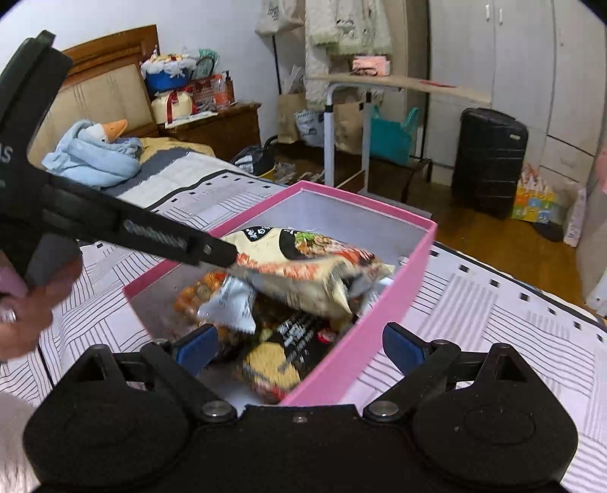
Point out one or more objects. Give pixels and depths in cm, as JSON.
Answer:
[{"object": "toy goose", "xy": [95, 152], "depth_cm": 68.5}, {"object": "cream packet", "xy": [303, 262], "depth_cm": 24.4}, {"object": "black noodle packet", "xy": [292, 353], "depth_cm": 23.9}]

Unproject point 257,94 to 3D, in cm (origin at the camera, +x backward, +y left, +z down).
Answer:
(-157.4, 27.6, -109.6)

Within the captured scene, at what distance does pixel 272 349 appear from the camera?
0.791ft

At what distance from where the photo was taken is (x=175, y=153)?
2.915ft

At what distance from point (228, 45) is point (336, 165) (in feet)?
3.28

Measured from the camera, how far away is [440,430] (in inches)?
1.78

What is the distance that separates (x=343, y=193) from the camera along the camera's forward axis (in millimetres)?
370

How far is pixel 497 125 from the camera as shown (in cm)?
96.4

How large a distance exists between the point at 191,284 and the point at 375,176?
1355 mm

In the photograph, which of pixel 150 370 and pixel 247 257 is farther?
pixel 247 257

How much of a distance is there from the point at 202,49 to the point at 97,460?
1.62 meters

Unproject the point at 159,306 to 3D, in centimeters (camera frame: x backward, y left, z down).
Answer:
(-28.2, 15.4, 4.6)

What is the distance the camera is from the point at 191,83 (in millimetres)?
1110

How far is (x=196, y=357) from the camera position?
0.354ft

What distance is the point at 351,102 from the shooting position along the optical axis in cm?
129.5

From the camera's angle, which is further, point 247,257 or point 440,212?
point 440,212

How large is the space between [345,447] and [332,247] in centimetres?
22.4
